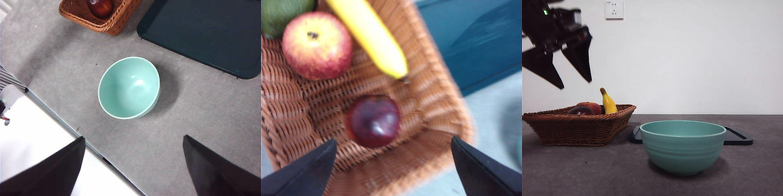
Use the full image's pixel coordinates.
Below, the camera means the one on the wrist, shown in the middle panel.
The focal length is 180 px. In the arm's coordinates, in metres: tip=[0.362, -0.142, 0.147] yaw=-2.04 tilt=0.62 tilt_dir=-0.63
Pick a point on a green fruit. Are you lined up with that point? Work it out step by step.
Green fruit: pixel (283, 14)
Where the gripper would land if lowered straight down: (388, 144)
Offset right in the image ~ -0.113 m
Offset up in the image ~ 0.134 m
Image right, in the arm's axes = (cos(yaw), sin(yaw)) = (cos(-2.04), sin(-2.04)) = (-0.452, -0.892)
Image up, in the arm's axes = (-sin(yaw), cos(yaw)) = (0.892, -0.452)
Move = offset right * image right + offset up * image up = -0.113 * (-0.452, -0.892) + 0.134 * (0.892, -0.452) = (0.171, 0.040) m
Goal = tip + move = (0.362, -0.142) + (0.171, 0.040) = (0.533, -0.102) m
Length of the move = sqrt(0.171**2 + 0.040**2) = 0.176 m
Lined up (within 0.02 m)? 0.176 >= 0.02, so no
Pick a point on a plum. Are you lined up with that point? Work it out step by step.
Plum: pixel (373, 120)
Where the gripper would land if lowered straight down: (388, 144)
Offset right in the image ~ -0.016 m
Offset up in the image ~ 0.022 m
Image right, in the arm's axes = (cos(yaw), sin(yaw)) = (cos(-2.04), sin(-2.04)) = (-0.452, -0.892)
Image up, in the arm's axes = (-sin(yaw), cos(yaw)) = (0.892, -0.452)
Move = offset right * image right + offset up * image up = -0.016 * (-0.452, -0.892) + 0.022 * (0.892, -0.452) = (0.027, 0.004) m
Goal = tip + move = (0.362, -0.142) + (0.027, 0.004) = (0.389, -0.138) m
Length of the move = sqrt(0.027**2 + 0.004**2) = 0.027 m
Lined up (within 0.02 m)? 0.027 >= 0.02, so no
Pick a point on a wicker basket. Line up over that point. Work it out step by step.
Wicker basket: pixel (432, 102)
Where the gripper would land if lowered straight down: (388, 144)
Offset right in the image ~ 0.057 m
Offset up in the image ~ 0.050 m
Image right, in the arm's axes = (cos(yaw), sin(yaw)) = (cos(-2.04), sin(-2.04)) = (-0.452, -0.892)
Image up, in the arm's axes = (-sin(yaw), cos(yaw)) = (0.892, -0.452)
Move = offset right * image right + offset up * image up = 0.057 * (-0.452, -0.892) + 0.050 * (0.892, -0.452) = (0.019, -0.073) m
Goal = tip + move = (0.362, -0.142) + (0.019, -0.073) = (0.381, -0.215) m
Length of the move = sqrt(0.019**2 + (-0.073)**2) = 0.075 m
Lined up before the move (within 0.02 m)? 0.075 >= 0.02, so no
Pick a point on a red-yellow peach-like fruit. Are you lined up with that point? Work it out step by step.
Red-yellow peach-like fruit: pixel (317, 45)
Where the gripper would land if lowered straight down: (388, 144)
Offset right in the image ~ -0.070 m
Offset up in the image ~ 0.091 m
Image right, in the arm's axes = (cos(yaw), sin(yaw)) = (cos(-2.04), sin(-2.04)) = (-0.452, -0.892)
Image up, in the arm's axes = (-sin(yaw), cos(yaw)) = (0.892, -0.452)
Move = offset right * image right + offset up * image up = -0.070 * (-0.452, -0.892) + 0.091 * (0.892, -0.452) = (0.113, 0.021) m
Goal = tip + move = (0.362, -0.142) + (0.113, 0.021) = (0.475, -0.121) m
Length of the move = sqrt(0.113**2 + 0.021**2) = 0.115 m
Lined up (within 0.02 m)? 0.115 >= 0.02, so no
